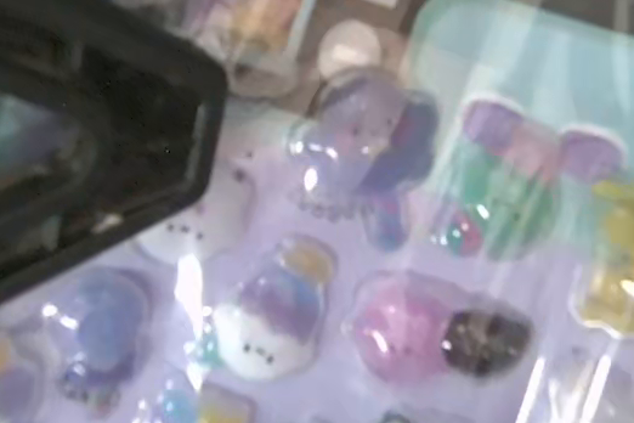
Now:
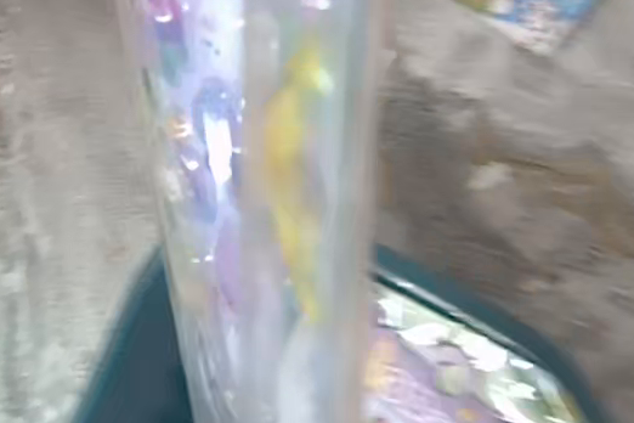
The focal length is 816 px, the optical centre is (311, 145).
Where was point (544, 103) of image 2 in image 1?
out of view
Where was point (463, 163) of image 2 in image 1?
out of view
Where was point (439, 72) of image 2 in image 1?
out of view
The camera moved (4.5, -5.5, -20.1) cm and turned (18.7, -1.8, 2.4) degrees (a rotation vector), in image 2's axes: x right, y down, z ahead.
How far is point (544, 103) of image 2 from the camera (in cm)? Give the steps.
Match in image 1: out of view, so can't triangulate
Depth ≈ 28.1 cm
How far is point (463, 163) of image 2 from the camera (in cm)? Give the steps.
Match in image 1: out of view, so can't triangulate
Depth ≈ 29.1 cm
